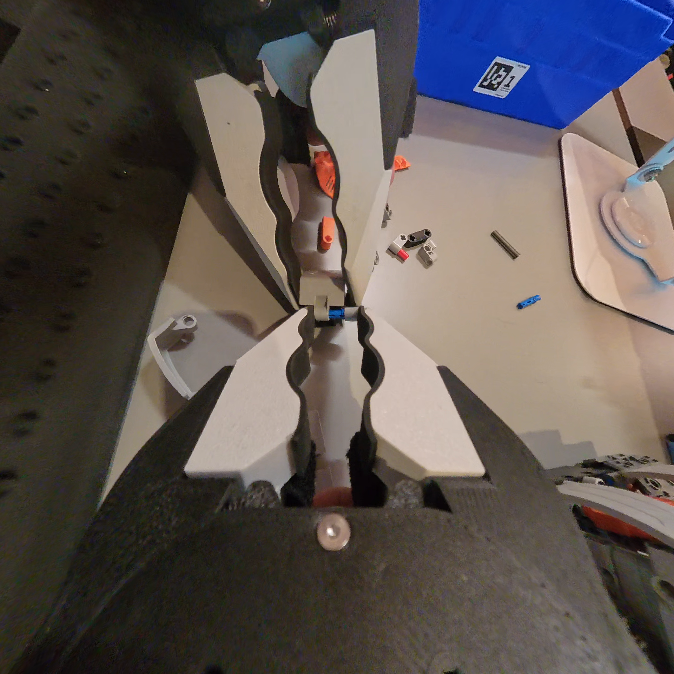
Estimate the camera's range to the spot at pixel [303, 295]. [cm] Answer: 15.1 cm
From the camera, how far is the spot at pixel [45, 377]? [cm] Answer: 11.8 cm
depth of the spot at pixel [283, 174]
[cm] Answer: 15.1 cm
What depth does the camera see the spot at pixel [622, 237] at? [cm] Answer: 29.7 cm
